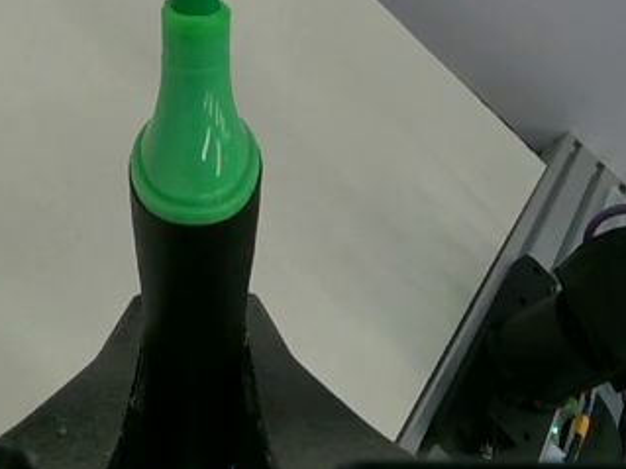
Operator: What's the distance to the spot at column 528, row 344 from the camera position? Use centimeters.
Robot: Close to 51.2 cm.
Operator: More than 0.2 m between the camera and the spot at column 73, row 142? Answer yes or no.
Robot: Yes
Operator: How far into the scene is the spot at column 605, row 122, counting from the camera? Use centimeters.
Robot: Roughly 75.4 cm from the viewpoint.
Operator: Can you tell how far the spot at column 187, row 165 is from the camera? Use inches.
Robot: Roughly 3.5 in.
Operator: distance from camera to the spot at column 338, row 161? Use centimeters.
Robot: The camera is 56.3 cm from the spot at column 338, row 161.
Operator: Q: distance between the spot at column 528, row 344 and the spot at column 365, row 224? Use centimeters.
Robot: I get 13.0 cm.
